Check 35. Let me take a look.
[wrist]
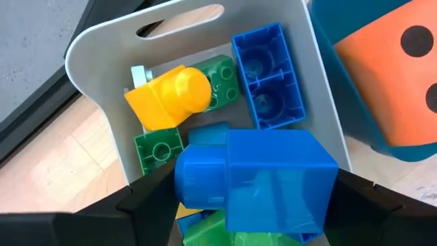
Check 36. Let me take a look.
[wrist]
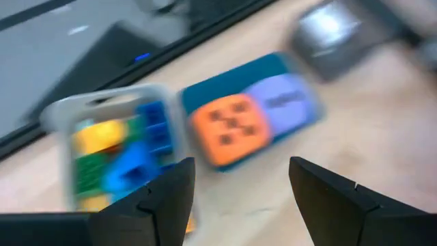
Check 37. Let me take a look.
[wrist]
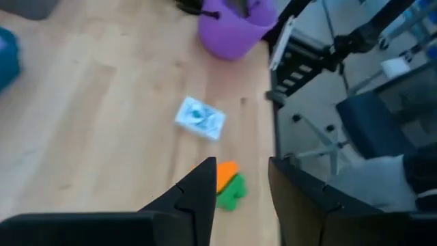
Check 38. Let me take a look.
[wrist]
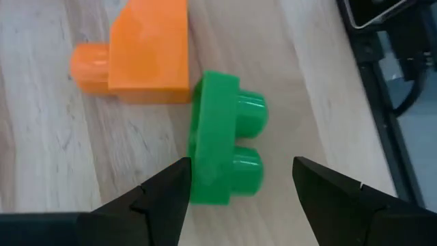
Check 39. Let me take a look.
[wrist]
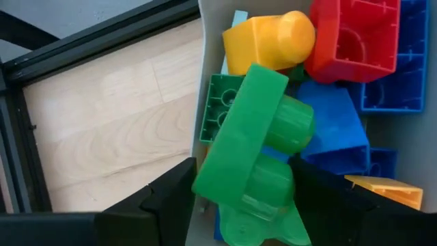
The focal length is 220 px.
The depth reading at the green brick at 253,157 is eight centimetres.
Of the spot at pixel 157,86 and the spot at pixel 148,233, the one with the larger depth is the spot at pixel 157,86.
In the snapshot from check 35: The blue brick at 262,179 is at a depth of eight centimetres.
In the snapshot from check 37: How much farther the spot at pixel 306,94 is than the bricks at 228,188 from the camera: one hundred seventy-one centimetres.
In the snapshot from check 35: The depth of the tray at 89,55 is thirteen centimetres.
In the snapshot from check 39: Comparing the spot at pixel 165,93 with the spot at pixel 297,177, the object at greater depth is the spot at pixel 165,93.
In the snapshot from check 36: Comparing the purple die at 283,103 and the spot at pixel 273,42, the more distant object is the spot at pixel 273,42.
